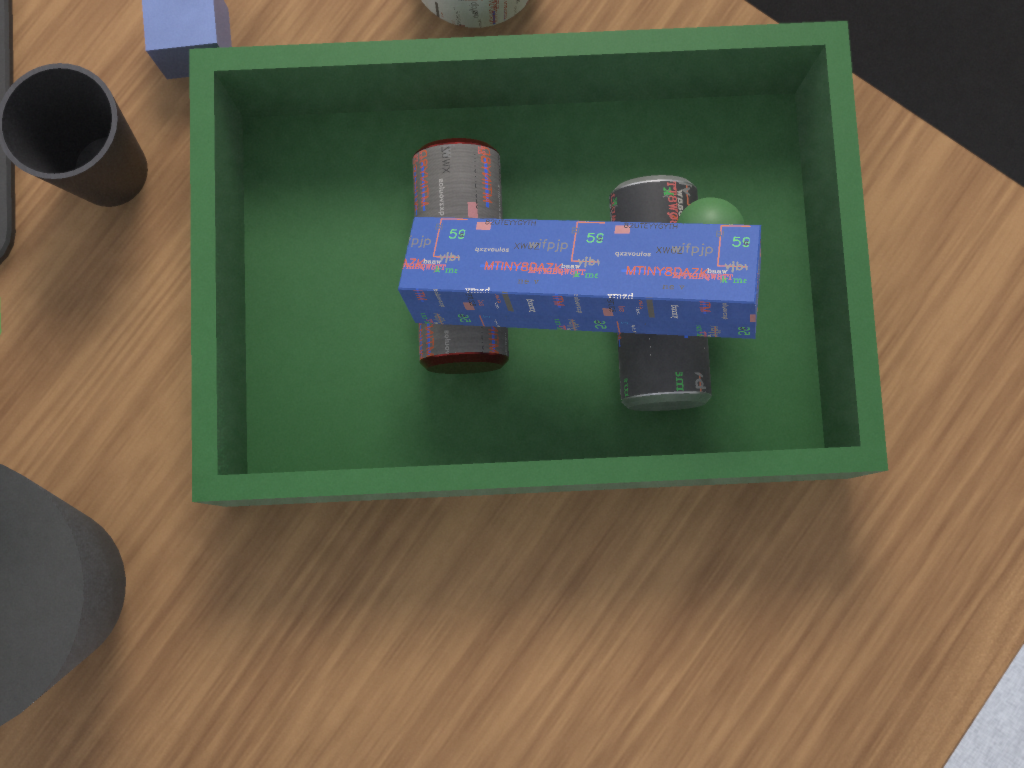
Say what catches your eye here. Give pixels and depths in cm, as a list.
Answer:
- box (584, 275): 60.0 cm

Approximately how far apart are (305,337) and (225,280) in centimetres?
6.7

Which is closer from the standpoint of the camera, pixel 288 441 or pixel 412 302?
pixel 412 302

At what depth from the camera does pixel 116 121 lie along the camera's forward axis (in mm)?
645

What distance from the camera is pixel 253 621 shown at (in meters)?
0.691

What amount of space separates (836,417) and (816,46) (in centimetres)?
21.5

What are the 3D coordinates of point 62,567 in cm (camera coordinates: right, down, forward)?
(-22.3, 9.1, 57.1)

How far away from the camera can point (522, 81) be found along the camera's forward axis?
696 millimetres

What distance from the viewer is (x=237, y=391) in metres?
0.684

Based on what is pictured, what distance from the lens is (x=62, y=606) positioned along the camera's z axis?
0.568 m

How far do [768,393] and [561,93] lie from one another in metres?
0.226

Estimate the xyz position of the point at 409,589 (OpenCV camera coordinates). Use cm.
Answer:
(-6.2, 12.4, 69.4)

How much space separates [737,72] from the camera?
0.697 meters

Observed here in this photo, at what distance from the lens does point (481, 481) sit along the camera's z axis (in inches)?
24.73

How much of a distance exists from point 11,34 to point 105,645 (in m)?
0.392

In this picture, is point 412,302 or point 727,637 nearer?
point 412,302

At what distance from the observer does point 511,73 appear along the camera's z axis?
26.92 inches

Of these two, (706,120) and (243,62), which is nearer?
(243,62)
